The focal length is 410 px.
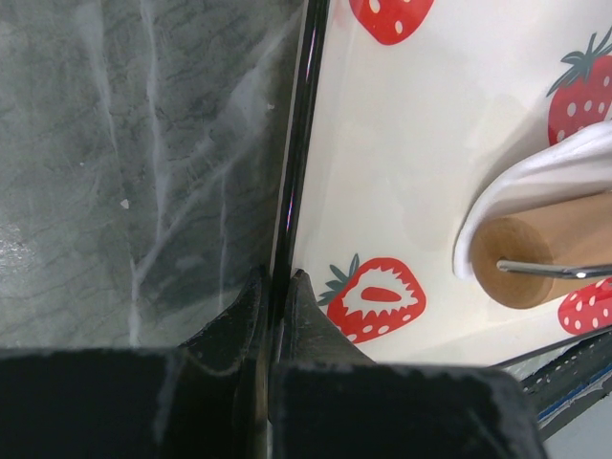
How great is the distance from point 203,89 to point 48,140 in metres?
0.042

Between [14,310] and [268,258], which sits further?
[268,258]

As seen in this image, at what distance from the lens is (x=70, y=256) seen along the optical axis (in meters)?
0.119

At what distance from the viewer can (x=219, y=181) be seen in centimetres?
13.1

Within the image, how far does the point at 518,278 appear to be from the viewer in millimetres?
180

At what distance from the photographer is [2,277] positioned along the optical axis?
113 millimetres

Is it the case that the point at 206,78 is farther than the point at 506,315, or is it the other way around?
the point at 506,315

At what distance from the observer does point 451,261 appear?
0.202 meters

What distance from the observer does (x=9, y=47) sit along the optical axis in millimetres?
92

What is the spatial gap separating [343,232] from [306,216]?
20 millimetres

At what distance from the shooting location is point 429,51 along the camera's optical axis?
14.3 cm

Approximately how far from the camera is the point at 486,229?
0.190 m

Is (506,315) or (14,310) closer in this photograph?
(14,310)

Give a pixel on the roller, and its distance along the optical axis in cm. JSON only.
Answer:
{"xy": [576, 244], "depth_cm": 17.5}

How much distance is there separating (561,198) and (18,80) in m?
0.223

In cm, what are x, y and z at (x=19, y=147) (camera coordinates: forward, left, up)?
(10.2, 7.2, 2.0)

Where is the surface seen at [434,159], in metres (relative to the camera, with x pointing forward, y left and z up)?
(0.167, -0.052, 0.028)

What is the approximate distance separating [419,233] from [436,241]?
0.013 metres

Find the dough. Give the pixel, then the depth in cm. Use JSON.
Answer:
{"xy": [566, 157], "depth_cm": 18.9}

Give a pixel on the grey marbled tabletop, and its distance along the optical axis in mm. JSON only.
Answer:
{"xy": [68, 172], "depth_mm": 110}
